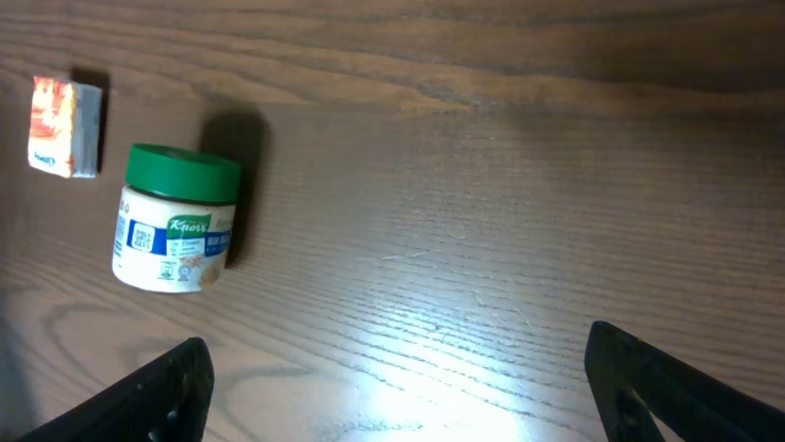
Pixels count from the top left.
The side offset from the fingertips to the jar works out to 5 in left.
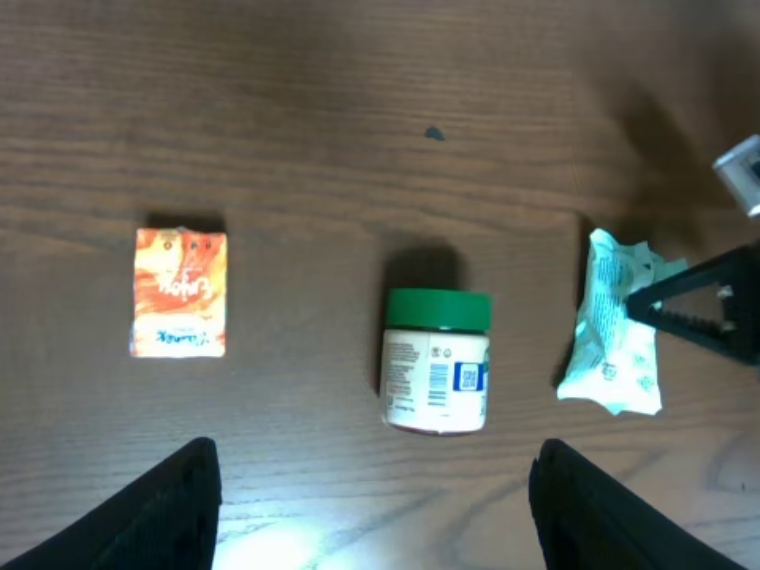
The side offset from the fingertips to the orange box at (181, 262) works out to 4 in left.
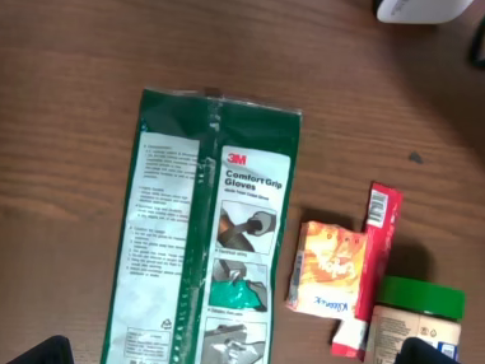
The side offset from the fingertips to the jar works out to 6 in right.
